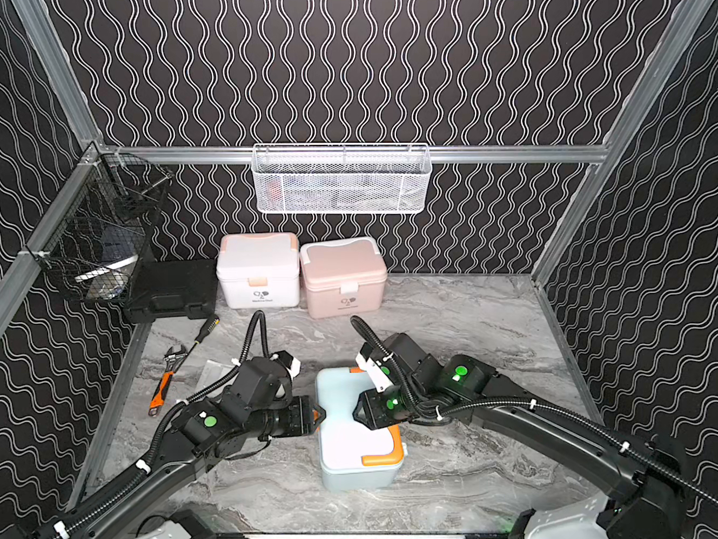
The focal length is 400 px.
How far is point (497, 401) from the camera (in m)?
0.485
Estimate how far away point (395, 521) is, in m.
0.807
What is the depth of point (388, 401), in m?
0.653
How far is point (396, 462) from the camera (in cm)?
73.7
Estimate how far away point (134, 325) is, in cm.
116.6
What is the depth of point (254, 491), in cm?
84.4
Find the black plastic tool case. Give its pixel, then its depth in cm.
(163, 290), 113.2 cm
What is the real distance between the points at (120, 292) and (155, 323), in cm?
33.2
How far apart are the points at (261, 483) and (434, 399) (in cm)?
48.8
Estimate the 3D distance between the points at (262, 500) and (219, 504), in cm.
8.8
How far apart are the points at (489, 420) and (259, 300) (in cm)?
75.0
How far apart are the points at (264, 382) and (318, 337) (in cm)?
51.7
